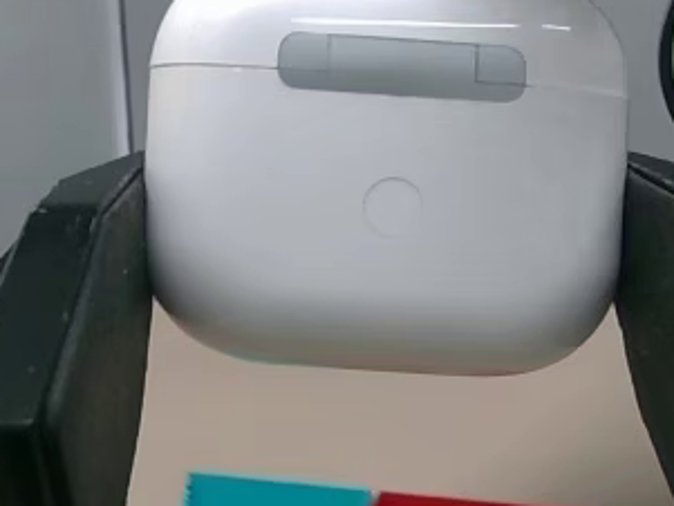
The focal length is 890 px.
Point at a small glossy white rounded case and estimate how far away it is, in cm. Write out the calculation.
Pixel: (386, 182)
Edges: (146, 148), (624, 177)
Size in the image = sqrt((624 - 146)**2 + (177 - 148)**2) = 479 px
Actual size ~ 5.0 cm
Depth = focal length * actual size / size in the image = 890 * 5.0 / 479 = 9.3 cm
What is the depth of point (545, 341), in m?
0.089
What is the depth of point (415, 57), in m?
0.090
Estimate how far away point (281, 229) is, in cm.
9.0
